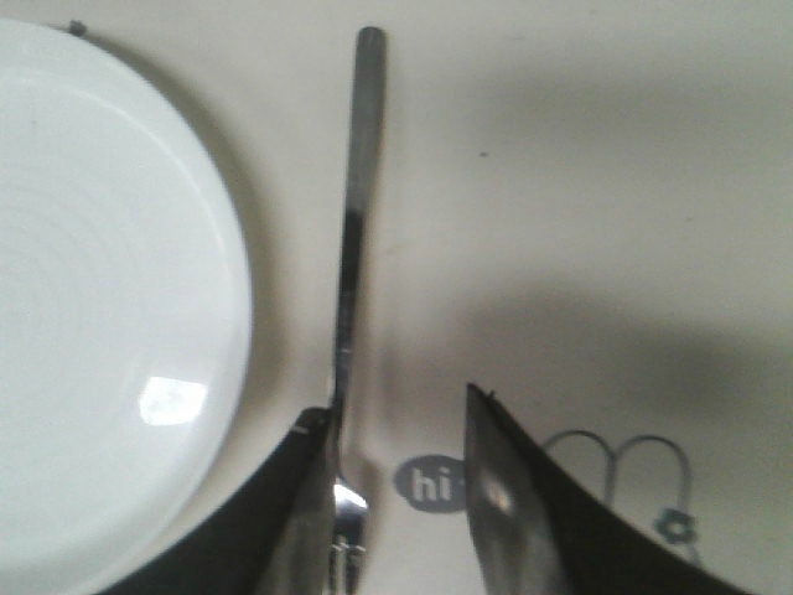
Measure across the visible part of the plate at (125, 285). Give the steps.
True size ≈ 14.5 cm
Edge pixels: (125, 66), (125, 563)
Apparent size = 563 − 66 = 497 px
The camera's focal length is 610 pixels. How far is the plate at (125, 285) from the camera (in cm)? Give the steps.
Distance = focal length × true size ÷ apparent size = 610 × 14.5 ÷ 497 = 17.8 cm
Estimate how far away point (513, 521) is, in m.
0.08
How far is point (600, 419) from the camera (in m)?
0.19
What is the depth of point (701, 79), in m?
0.19
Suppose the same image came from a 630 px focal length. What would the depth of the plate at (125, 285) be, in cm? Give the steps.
Distance = focal length × true size ÷ apparent size = 630 × 14.5 ÷ 497 = 18.4 cm
